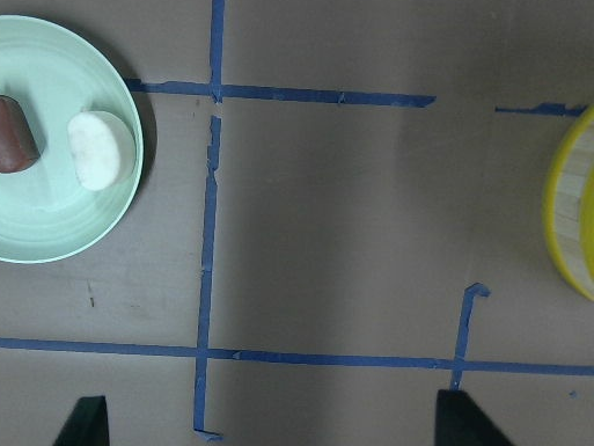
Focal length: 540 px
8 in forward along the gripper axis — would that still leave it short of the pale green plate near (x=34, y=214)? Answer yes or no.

Yes.

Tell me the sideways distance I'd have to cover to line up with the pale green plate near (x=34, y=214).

Estimate: 183 mm to the left.

